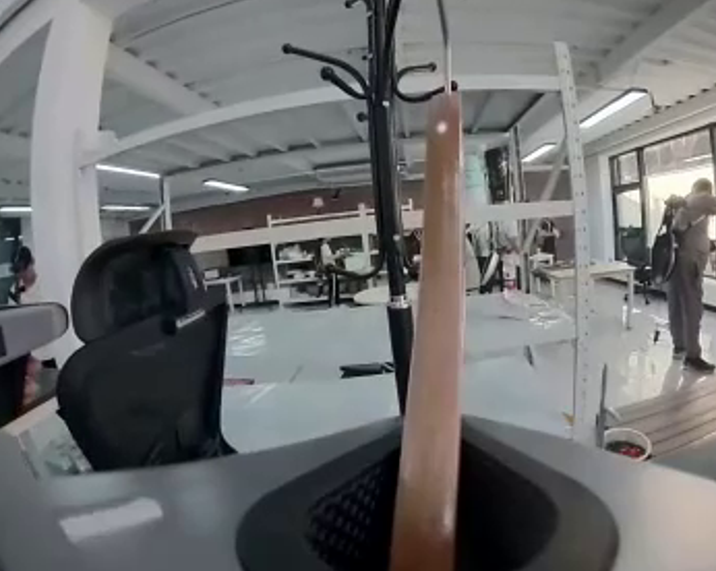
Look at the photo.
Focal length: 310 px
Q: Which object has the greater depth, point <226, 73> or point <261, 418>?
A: point <226, 73>
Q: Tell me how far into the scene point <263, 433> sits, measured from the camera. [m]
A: 1.35
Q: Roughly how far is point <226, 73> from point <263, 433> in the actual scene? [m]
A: 2.70
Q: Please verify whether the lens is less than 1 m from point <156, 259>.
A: Yes.
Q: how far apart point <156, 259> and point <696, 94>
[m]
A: 4.98
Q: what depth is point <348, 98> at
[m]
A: 0.90
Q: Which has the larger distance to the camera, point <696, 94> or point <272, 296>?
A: point <272, 296>
